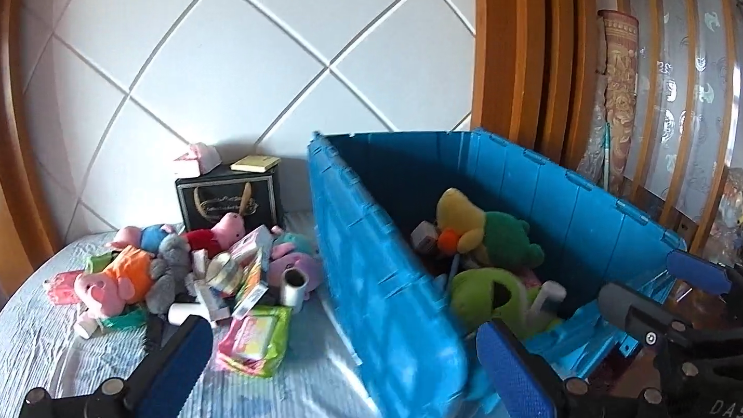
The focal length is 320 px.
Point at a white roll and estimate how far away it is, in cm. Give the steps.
Pixel: (295, 282)
Edge pixels: (289, 306), (297, 267)
Span in the image = √((297 - 289)² + (306 - 267)²) = 40 px
Physical span ≈ 7.3 cm
Depth = focal length · physical span / span in the image = 320 · 7.3 / 40 = 58.4 cm
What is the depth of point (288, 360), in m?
0.505
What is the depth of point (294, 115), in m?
0.861
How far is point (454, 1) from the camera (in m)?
0.753
